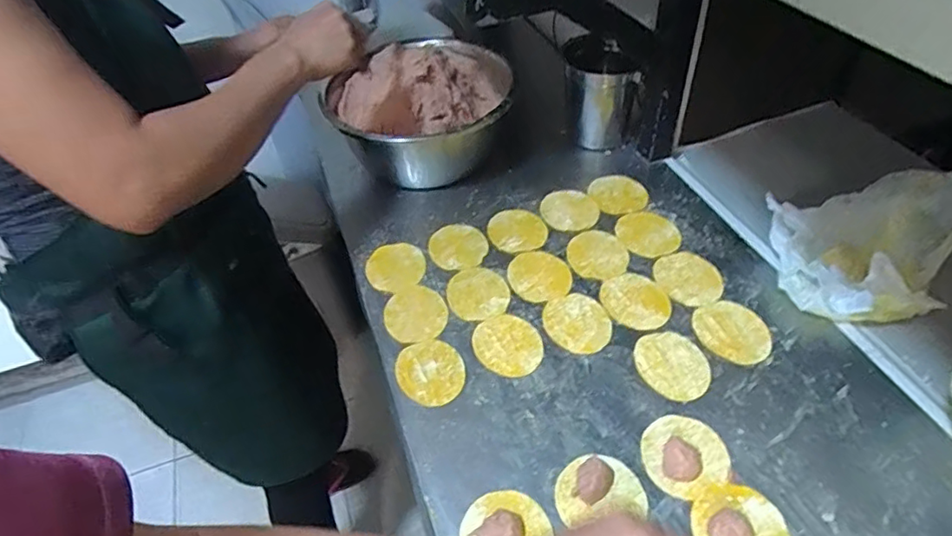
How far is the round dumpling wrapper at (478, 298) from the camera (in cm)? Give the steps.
Edges: (446, 294), (511, 294)
Actual size ≈ 8.1 cm
Apparent size = 511 − 446 = 65 px
Focal length ≈ 570 px
Depth = focal length × actual size / apparent size = 570 × 8.1 / 65 = 71.0 cm
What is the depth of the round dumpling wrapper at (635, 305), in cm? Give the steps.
Edges: (599, 301), (670, 301)
Actual size ≈ 8.4 cm
Apparent size = 670 − 599 = 71 px
Depth = focal length × actual size / apparent size = 570 × 8.4 / 71 = 67.4 cm
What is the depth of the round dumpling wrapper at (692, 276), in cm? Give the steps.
Edges: (654, 279), (723, 279)
Actual size ≈ 8.5 cm
Apparent size = 723 − 654 = 69 px
Depth = focal length × actual size / apparent size = 570 × 8.5 / 69 = 70.2 cm
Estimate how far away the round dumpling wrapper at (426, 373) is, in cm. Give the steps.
Edges: (394, 372), (466, 372)
Actual size ≈ 8.0 cm
Apparent size = 466 − 394 = 72 px
Depth = focal length × actual size / apparent size = 570 × 8.0 / 72 = 63.3 cm
